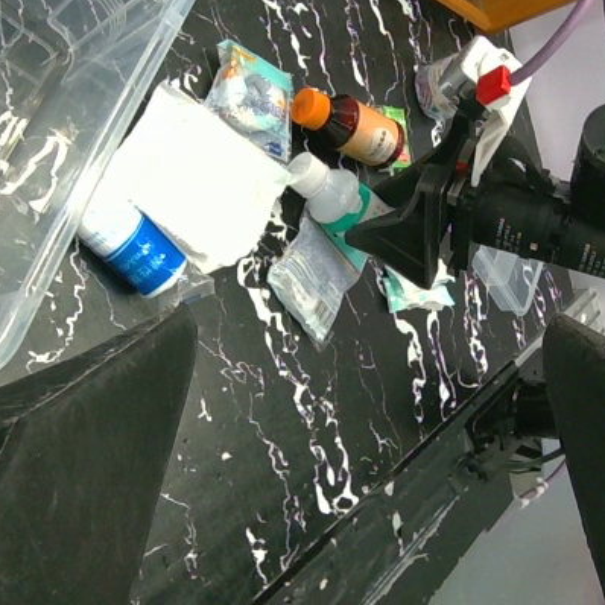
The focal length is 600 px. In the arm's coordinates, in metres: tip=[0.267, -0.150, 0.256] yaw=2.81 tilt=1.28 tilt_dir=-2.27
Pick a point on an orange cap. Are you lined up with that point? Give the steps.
Orange cap: pixel (310, 107)
Spot straight below the gripper: (6, 350)
Offset right in the image ≈ 0.171 m
Offset up in the image ≈ 0.187 m
Image right, in the arm's axes = (cos(yaw), sin(yaw)) = (cos(2.81), sin(2.81)) = (-0.946, 0.326)
Image up, in the arm's axes = (-sin(yaw), cos(yaw)) = (-0.326, -0.946)
Move = offset right × image right + offset up × image up = 0.171 × (-0.946, 0.326) + 0.187 × (-0.326, -0.946) = (-0.223, -0.121) m
New position = tip + move = (0.267, -0.150) + (-0.223, -0.121) = (0.044, -0.271) m
Length of the move = √((-0.223)² + (-0.121)²) = 0.254 m
Lined up (within 0.02 m)? 0.254 ≥ 0.02, so no
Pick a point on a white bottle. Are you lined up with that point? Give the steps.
White bottle: pixel (341, 202)
Spot straight below the gripper: (6, 350)
Offset right in the image ≈ 0.205 m
Offset up in the image ≈ 0.120 m
Image right, in the arm's axes = (cos(yaw), sin(yaw)) = (cos(2.81), sin(2.81)) = (-0.946, 0.326)
Image up, in the arm's axes = (-sin(yaw), cos(yaw)) = (-0.326, -0.946)
Move = offset right × image right + offset up × image up = 0.205 × (-0.946, 0.326) + 0.120 × (-0.326, -0.946) = (-0.233, -0.047) m
New position = tip + move = (0.267, -0.150) + (-0.233, -0.047) = (0.034, -0.197) m
Length of the move = √((-0.233)² + (-0.047)²) = 0.238 m
Lined up (within 0.02 m)? 0.238 ≥ 0.02, so no
